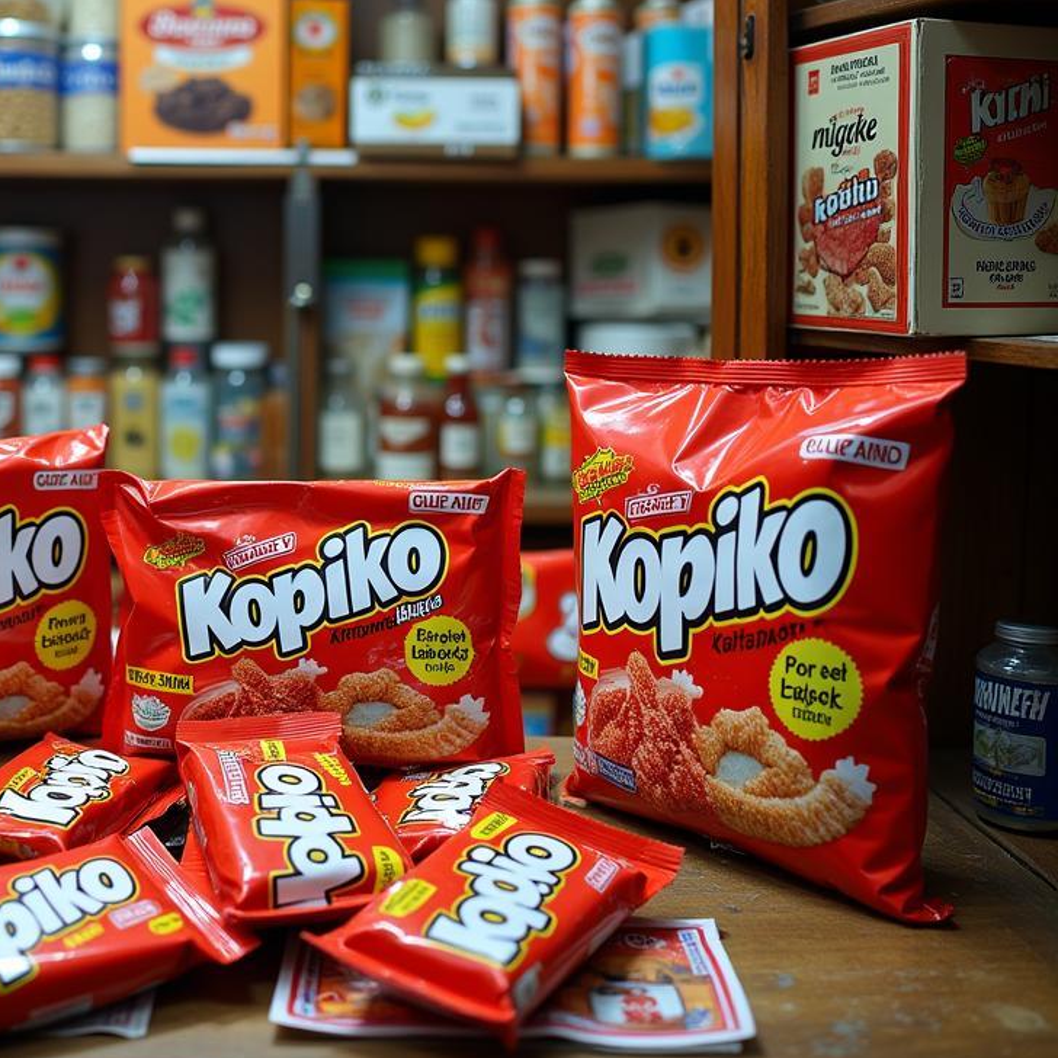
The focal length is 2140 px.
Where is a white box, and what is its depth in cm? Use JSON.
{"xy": [435, 112], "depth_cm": 201.6}
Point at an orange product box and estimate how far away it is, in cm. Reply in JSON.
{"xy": [202, 63], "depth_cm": 203.8}
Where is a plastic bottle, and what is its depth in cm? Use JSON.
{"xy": [536, 54], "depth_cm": 205.5}
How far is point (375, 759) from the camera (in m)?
1.327
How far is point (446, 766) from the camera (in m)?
1.323
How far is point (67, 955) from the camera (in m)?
1.113
